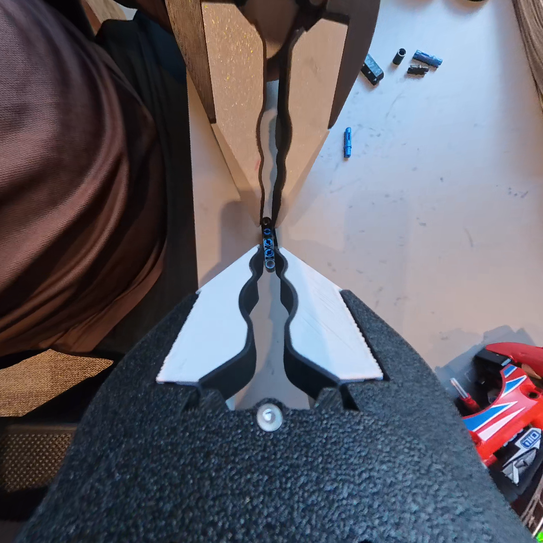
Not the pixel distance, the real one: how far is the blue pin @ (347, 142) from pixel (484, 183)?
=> Best guess: 4.9 inches.
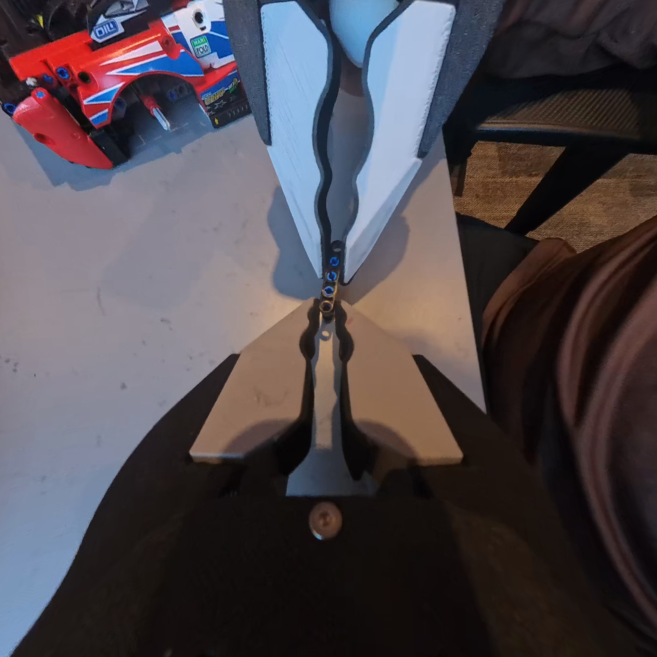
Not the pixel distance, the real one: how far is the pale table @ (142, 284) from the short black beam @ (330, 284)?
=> Best guess: 4.7 inches.
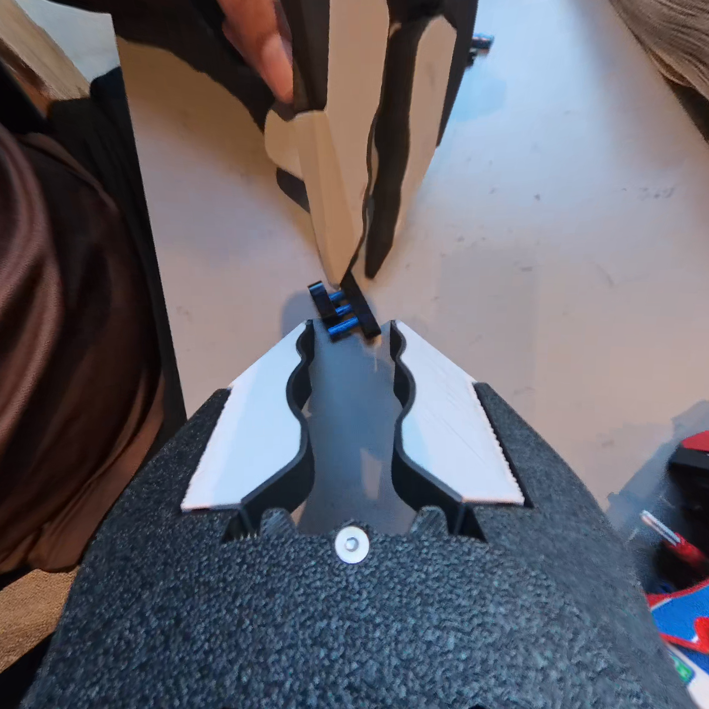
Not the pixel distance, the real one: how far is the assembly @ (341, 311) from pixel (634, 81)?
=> Best guess: 8.7 inches.
